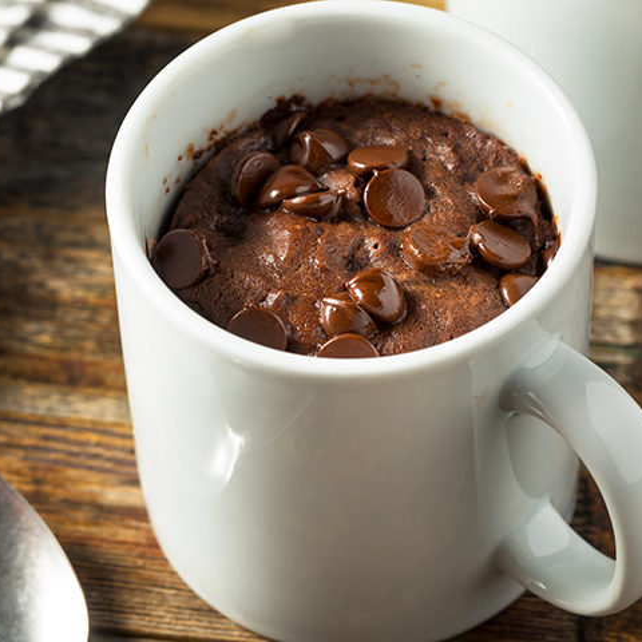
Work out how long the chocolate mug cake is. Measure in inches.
3.1 in.
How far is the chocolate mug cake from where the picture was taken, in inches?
13.5 in.
